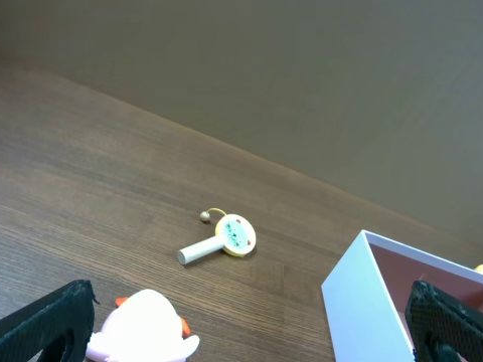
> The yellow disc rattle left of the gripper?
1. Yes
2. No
1.
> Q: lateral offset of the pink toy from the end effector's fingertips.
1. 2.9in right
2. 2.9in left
2.
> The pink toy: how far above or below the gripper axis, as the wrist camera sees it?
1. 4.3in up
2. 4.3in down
2.
